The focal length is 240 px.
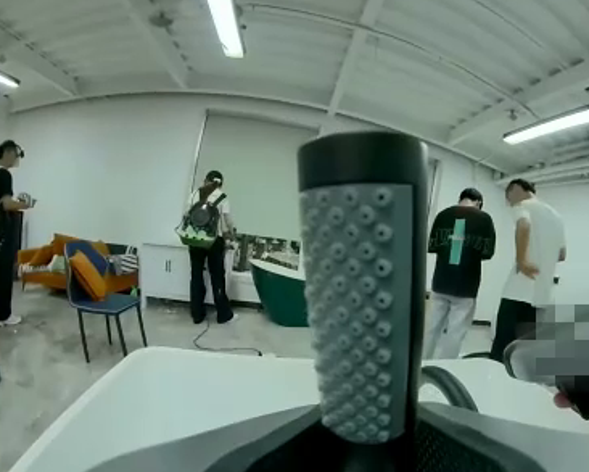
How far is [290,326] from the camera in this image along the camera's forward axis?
95.16 inches

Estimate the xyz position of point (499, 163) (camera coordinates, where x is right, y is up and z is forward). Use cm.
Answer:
(302.1, 130.2, 292.7)

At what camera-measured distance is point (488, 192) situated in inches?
123.47

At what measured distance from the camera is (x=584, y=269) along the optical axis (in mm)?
1628

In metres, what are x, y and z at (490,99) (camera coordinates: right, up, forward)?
(1.899, 1.580, 1.954)

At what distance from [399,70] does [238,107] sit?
1913 mm

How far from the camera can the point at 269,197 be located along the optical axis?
3200 mm

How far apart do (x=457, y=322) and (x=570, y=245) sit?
2553 mm

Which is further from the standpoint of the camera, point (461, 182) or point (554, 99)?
point (461, 182)

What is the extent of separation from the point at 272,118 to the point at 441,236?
2549mm

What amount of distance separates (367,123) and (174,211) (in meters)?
2.64

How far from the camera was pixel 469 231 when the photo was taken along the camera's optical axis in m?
1.29

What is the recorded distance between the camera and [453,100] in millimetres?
2257

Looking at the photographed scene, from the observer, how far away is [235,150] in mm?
3171

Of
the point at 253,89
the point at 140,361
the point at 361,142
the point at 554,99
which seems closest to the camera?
the point at 361,142

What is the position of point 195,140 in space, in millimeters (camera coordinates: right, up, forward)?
(-1235, 1177, 3067)

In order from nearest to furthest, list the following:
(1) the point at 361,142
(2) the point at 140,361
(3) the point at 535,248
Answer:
(1) the point at 361,142
(2) the point at 140,361
(3) the point at 535,248

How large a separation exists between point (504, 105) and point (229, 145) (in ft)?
10.33

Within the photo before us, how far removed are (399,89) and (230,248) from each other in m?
2.54

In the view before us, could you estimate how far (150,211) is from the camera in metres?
3.02

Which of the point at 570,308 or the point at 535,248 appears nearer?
the point at 535,248

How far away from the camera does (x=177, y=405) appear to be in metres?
0.63

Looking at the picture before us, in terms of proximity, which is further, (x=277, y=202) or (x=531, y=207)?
(x=277, y=202)
